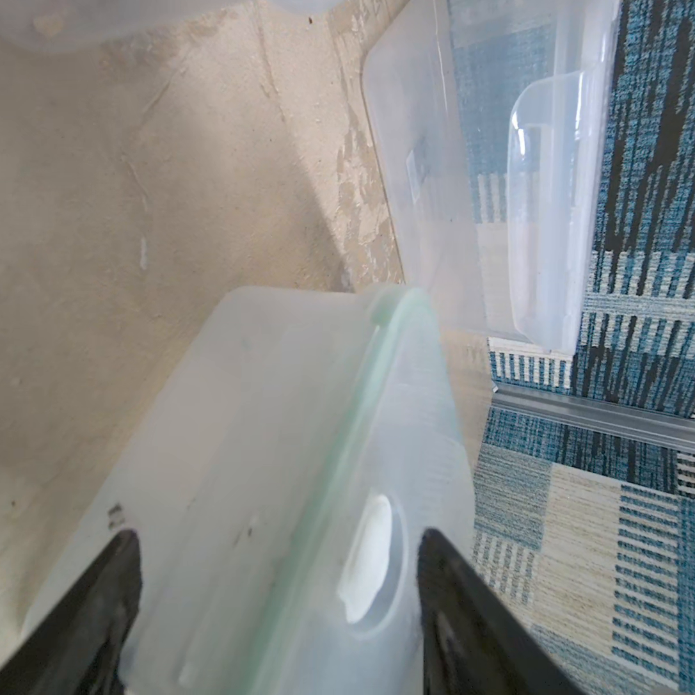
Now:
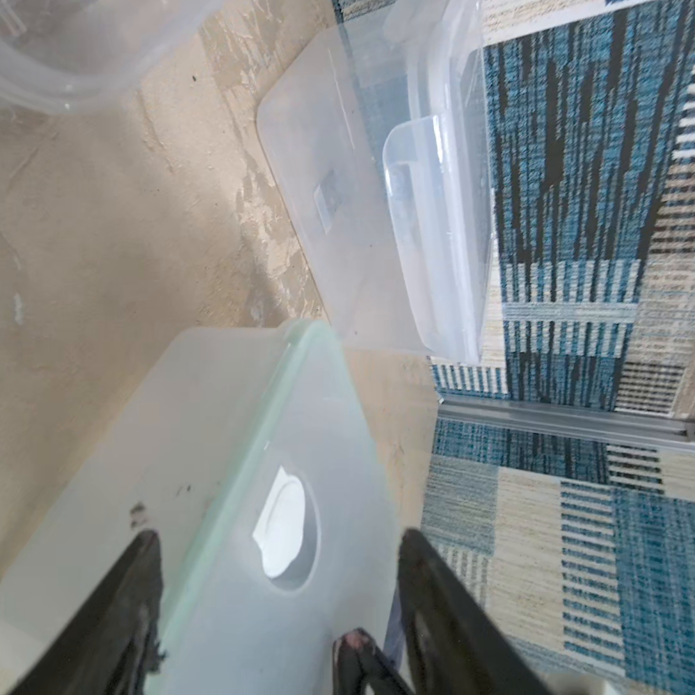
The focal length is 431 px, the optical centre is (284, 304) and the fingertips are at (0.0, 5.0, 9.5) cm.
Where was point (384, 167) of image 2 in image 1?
[509, 129]
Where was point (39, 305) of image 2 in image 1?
[161, 251]
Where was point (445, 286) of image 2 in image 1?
[554, 266]
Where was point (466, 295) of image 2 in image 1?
[577, 278]
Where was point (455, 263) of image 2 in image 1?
[571, 241]
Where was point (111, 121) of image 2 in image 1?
[234, 60]
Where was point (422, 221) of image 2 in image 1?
[543, 193]
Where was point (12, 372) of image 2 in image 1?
[135, 318]
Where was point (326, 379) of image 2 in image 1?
[419, 365]
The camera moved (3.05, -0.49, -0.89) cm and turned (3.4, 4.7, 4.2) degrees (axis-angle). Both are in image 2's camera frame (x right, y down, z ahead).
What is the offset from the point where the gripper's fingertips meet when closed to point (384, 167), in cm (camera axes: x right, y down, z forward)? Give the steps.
Same point in image 1: (509, 129)
Lens distortion: small
With the camera's turn undone = (509, 129) rotated by (-3.4, -4.7, -4.2) degrees = (450, 150)
Disparity in x = 450 − 384 = 66 px
Pixels from centre = 450 − 284 = 166 px
Depth = (focal length × move right − pixels from centre × move ahead) / disparity = (431 × 3.05 − 166 × (-0.89)) / 66 = (1314.55 − (-147.74)) / 66 = 1462.29 / 66 = 22.2 cm
Right of the camera ≈ 5.2 cm
Down from the camera ≈ -6.6 cm
Offset = (right, down, depth) − fingertips = (5.2, -6.6, 22.2) − (0.0, 5.0, 9.5) = (5.2, -11.6, 12.7) cm
Between the fingers? no
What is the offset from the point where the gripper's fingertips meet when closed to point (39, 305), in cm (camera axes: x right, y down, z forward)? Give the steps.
Same point in image 1: (161, 251)
Lens distortion: small
With the camera's turn undone = (161, 251) rotated by (-3.4, -4.7, -4.2) degrees = (120, 286)
Disparity in x = 120 − 39 = 81 px
Pixels from centre = 120 − 284 = -164 px
Depth = (focal length × move right − pixels from centre × move ahead) / disparity = (431 × 3.05 − (-164) × (-0.89)) / 81 = (1314.55 − 145.96) / 81 = 1168.59 / 81 = 14.4 cm
Right of the camera = (x − centre x) × depth / focal length = (39 − 284) × 14.4 / 431 = -8.2 cm
Down from the camera = (y − centre y) × depth / focal length = (305 − 304) × 14.4 / 431 = 0.0 cm
Offset = (right, down, depth) − fingertips = (-8.2, 0.0, 14.4) − (0.0, 5.0, 9.5) = (-8.2, -5.0, 4.9) cm
Between the fingers? no
